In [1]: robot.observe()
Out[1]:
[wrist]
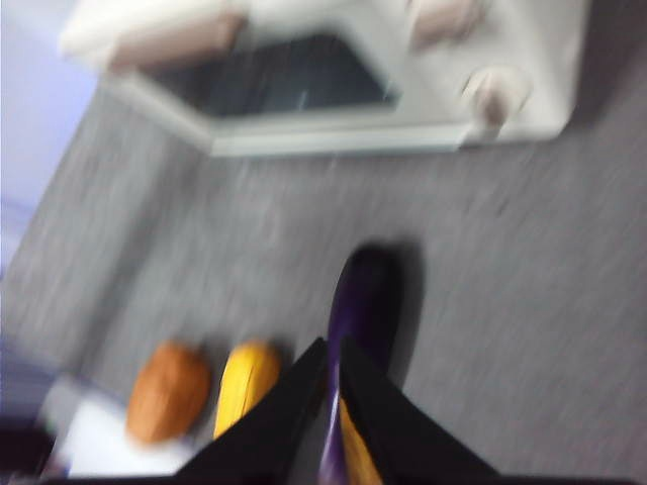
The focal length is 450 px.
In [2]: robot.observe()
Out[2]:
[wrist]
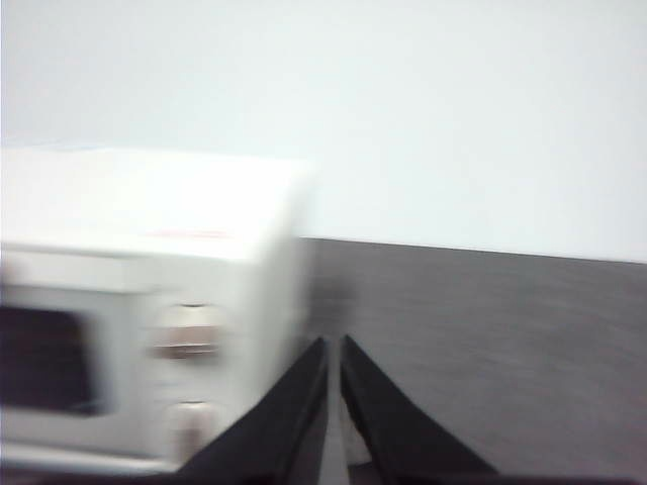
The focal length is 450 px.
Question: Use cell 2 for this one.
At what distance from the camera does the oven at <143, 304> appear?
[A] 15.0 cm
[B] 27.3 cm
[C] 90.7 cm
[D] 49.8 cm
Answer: [B] 27.3 cm

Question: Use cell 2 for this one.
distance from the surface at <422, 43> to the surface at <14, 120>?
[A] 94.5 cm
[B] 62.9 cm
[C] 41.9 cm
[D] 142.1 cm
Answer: [B] 62.9 cm

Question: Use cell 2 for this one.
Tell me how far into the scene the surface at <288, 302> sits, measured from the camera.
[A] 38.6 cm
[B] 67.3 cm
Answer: [A] 38.6 cm

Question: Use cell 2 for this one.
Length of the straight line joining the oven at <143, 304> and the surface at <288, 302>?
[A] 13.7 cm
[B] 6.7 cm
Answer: [A] 13.7 cm

